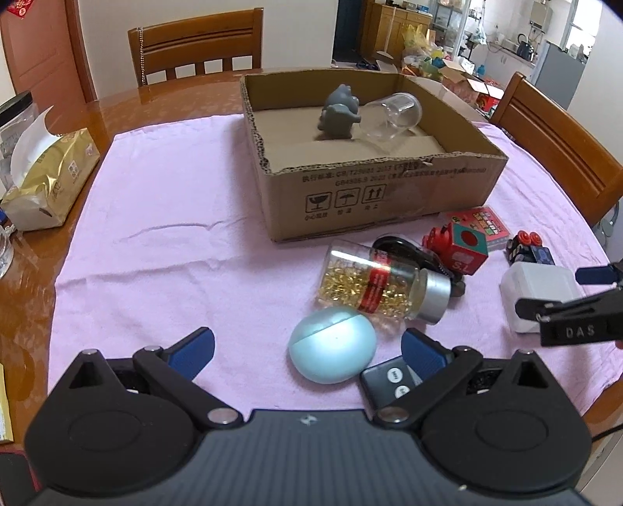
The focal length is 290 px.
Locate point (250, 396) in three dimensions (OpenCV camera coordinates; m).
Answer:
(-0.038, 0.089, 0.175)

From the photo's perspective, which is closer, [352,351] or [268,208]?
[352,351]

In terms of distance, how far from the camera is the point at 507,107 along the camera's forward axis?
512mm

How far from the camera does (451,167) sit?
226mm

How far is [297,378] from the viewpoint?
185mm

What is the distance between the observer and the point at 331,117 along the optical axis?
1.000ft

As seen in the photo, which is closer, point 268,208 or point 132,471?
point 132,471

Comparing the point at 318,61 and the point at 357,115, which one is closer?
the point at 357,115

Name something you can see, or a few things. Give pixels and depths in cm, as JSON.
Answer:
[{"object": "pink cloth", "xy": [163, 217], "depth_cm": 25.7}]

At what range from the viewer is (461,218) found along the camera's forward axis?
276mm

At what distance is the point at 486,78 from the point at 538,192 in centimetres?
444.2

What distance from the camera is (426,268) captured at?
21.1cm

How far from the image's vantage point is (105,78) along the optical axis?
4.571 feet

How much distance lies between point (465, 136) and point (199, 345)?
1.148ft

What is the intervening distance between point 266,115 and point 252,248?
229 millimetres

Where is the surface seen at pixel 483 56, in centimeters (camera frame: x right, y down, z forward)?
(273.4, -321.2, 304.7)

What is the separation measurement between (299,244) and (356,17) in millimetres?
4229

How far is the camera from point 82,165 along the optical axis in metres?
0.273
